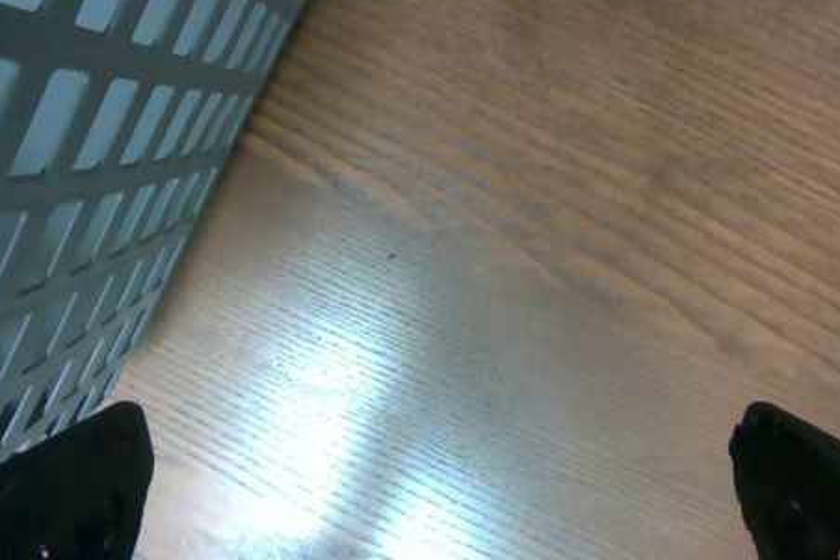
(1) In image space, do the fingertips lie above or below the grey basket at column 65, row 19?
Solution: below
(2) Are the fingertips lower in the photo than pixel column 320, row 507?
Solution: no
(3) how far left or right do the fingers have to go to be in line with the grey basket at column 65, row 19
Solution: left: 7.7 centimetres
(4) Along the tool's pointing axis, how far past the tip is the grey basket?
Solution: 6.1 centimetres
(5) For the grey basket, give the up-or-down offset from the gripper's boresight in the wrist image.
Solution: up: 5.6 centimetres
